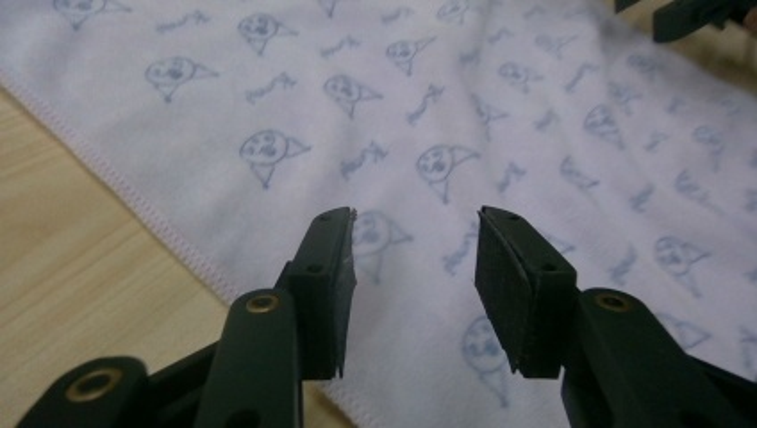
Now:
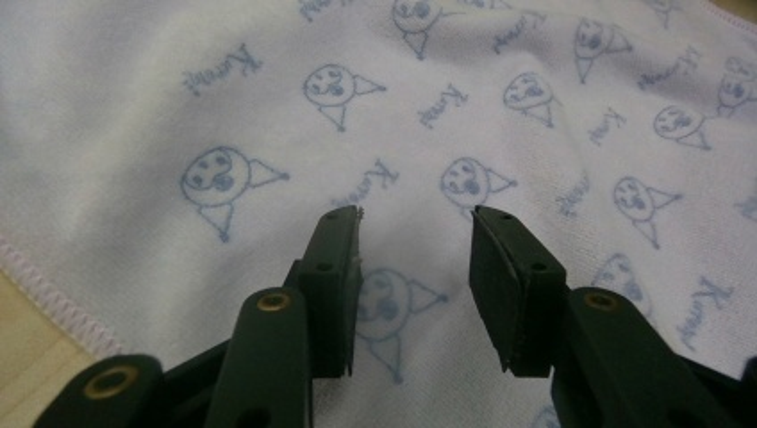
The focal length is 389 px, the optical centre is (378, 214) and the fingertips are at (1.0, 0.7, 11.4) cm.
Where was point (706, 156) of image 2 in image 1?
[620, 155]
